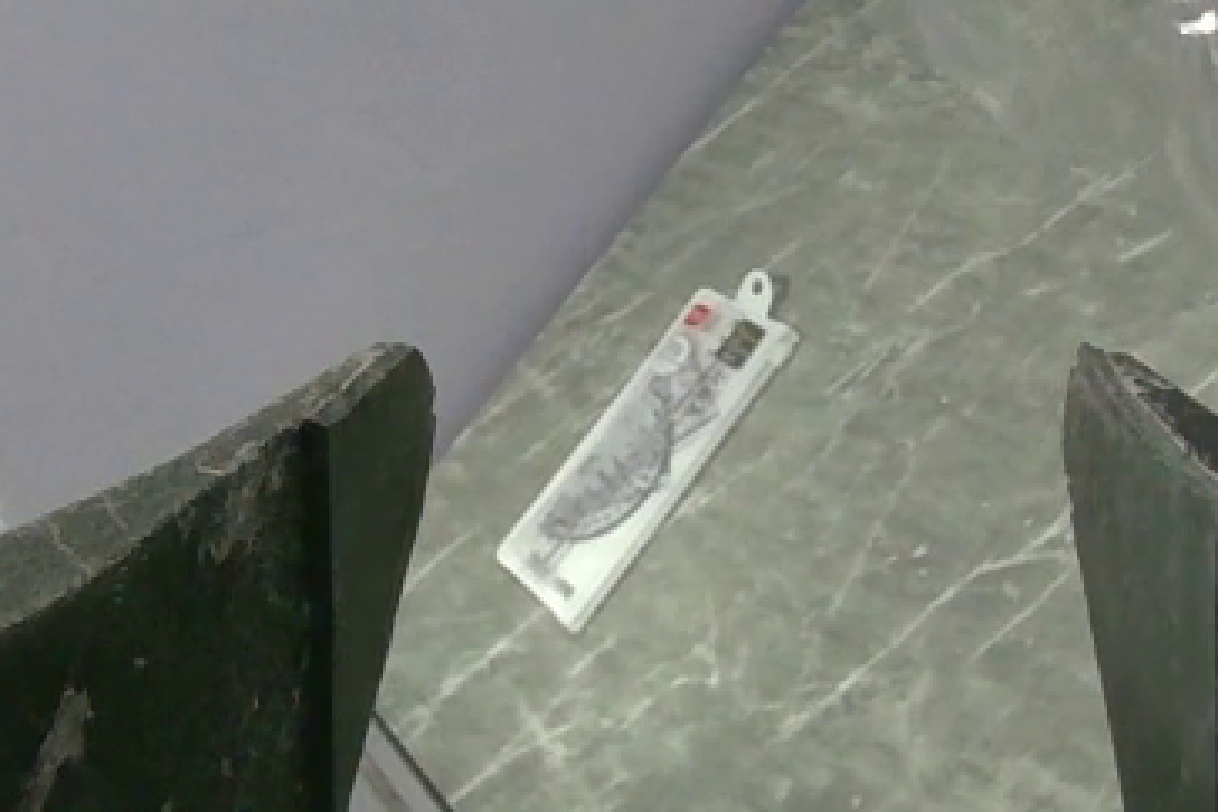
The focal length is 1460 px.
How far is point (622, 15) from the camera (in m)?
0.838
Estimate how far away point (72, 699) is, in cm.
7.8
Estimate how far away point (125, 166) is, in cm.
68.9
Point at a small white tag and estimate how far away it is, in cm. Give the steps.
Pixel: (612, 498)
Edge pixels: (534, 594), (773, 287)
Apparent size = √((773 − 534)² + (594 − 287)²) = 389 px
Physical size ≈ 19.0 cm
Depth = focal length × physical size / apparent size = 1460 × 19.0 / 389 = 71.3 cm
